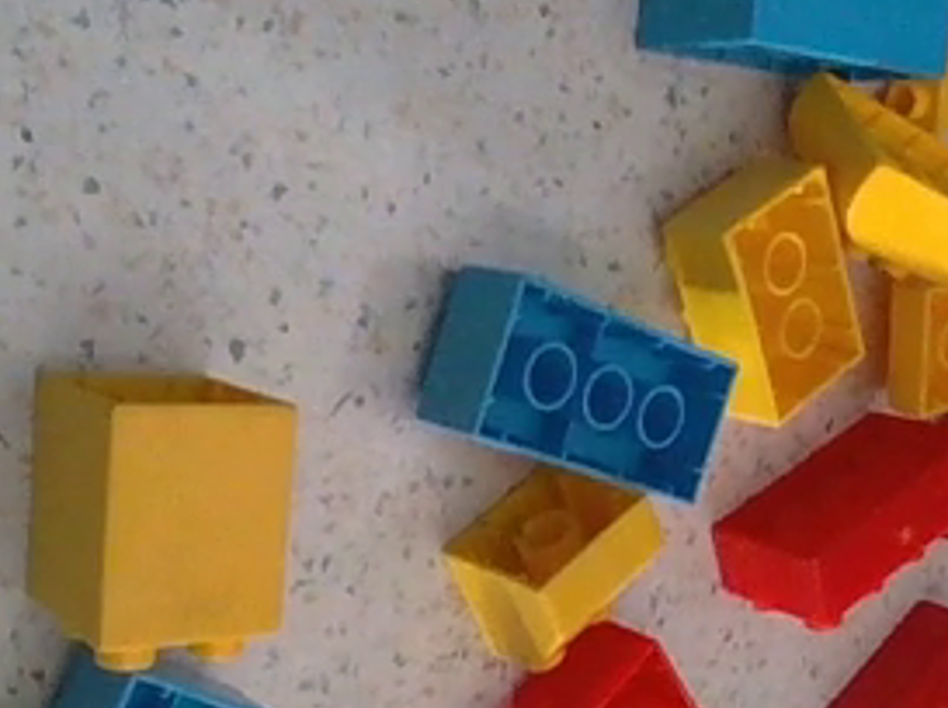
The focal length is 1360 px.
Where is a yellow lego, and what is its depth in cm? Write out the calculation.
Position in the image: (158, 466)
Endpoints: (33, 517), (287, 528)
Span in pixels = √((287 − 33)² + (528 − 517)²) = 254 px
Actual span ≈ 4.1 cm
Depth = focal length × actual span ÷ span in pixels = 1360 × 4.1 ÷ 254 = 22.0 cm
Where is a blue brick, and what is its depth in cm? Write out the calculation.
Position in the image: (536, 369)
Endpoints: (549, 464), (601, 309)
Span in pixels = √((601 − 549)² + (464 − 309)²) = 163 px
Actual span ≈ 3.2 cm
Depth = focal length × actual span ÷ span in pixels = 1360 × 3.2 ÷ 163 = 26.7 cm
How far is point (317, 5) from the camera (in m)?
0.235
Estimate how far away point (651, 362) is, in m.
0.283
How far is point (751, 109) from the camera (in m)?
0.302
